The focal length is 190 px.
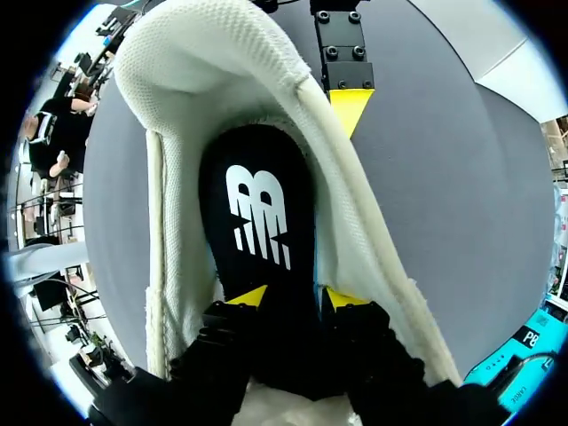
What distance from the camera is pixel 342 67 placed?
0.056m

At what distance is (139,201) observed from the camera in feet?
0.489

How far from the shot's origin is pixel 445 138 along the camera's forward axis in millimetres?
111

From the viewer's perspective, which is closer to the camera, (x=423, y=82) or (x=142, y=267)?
(x=423, y=82)

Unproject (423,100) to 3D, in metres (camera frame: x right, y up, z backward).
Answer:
(0.111, 0.104, -0.111)

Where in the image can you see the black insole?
(257, 213)

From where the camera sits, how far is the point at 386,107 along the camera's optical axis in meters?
0.117

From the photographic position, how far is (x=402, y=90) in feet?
0.372

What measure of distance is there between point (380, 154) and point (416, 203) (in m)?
0.046

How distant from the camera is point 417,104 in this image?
4.43 inches

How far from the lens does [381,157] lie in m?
0.120

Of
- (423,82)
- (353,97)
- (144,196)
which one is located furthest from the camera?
(144,196)

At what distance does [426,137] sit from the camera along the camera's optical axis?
0.114m

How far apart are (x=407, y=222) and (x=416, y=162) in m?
0.046

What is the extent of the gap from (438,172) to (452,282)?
98mm

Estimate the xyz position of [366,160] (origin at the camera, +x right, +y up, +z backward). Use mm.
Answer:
(49, 41, -122)

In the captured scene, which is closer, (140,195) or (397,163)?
(397,163)
